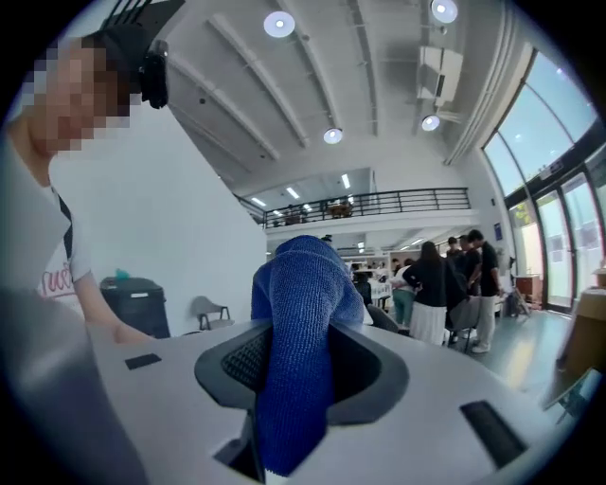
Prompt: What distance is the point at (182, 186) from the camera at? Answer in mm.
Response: 1549 millimetres.

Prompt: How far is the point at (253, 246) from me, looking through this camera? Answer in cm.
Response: 299.5 centimetres.

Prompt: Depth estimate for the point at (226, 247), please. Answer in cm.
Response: 232.0 centimetres.

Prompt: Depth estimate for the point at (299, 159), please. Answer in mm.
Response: 5579 millimetres.

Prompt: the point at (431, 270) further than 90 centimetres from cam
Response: Yes.

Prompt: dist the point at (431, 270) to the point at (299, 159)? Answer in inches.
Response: 240.9 inches.

